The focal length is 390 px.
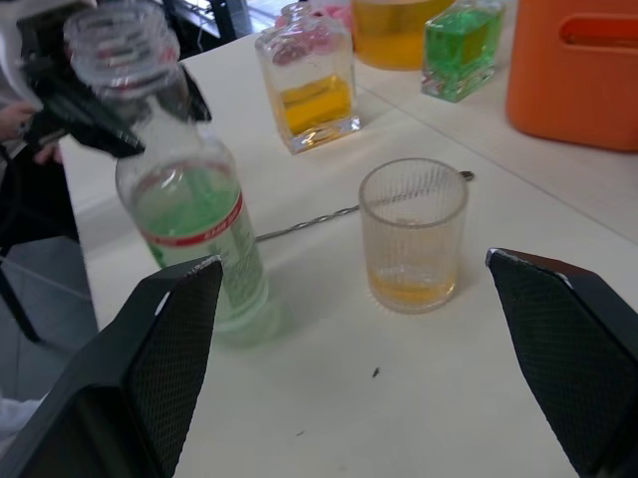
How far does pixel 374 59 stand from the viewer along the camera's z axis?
56.9cm

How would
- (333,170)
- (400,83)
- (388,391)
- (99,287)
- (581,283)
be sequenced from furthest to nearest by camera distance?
(400,83), (333,170), (99,287), (388,391), (581,283)

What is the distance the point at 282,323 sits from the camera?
0.305m

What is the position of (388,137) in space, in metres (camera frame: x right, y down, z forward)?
(0.081, -0.114, 0.455)

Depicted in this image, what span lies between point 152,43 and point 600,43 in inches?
14.31

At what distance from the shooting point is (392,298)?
0.289 meters

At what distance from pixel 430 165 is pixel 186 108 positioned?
0.162m

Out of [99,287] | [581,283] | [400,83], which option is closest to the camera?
[581,283]

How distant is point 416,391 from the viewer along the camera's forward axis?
10.06 inches

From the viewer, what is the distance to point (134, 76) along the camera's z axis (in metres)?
0.157

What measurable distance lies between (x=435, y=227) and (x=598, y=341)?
173 mm

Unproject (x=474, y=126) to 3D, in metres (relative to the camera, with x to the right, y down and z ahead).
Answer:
(0.178, -0.125, 0.447)

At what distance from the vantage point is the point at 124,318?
0.066 metres

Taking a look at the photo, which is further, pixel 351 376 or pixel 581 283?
pixel 351 376

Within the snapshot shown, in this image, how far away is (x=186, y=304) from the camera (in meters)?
0.076

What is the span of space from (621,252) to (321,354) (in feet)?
0.817

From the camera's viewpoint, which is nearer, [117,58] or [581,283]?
[581,283]

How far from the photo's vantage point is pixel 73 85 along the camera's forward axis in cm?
17.8

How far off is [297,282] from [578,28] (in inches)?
12.76

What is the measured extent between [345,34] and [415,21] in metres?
0.177

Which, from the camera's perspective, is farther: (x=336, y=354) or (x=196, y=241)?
(x=336, y=354)

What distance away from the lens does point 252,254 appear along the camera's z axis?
0.816 feet

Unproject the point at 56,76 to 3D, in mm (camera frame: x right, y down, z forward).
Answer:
(-121, -74, 178)
